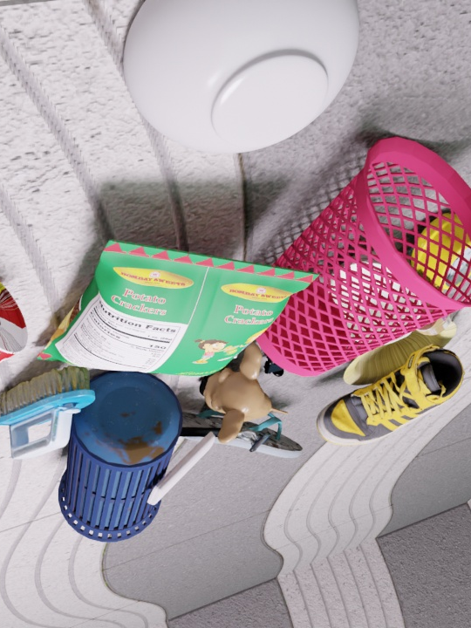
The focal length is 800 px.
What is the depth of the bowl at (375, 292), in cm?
94.9
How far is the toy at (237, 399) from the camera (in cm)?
107.2
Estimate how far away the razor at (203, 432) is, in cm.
108.5
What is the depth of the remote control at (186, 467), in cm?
100.5
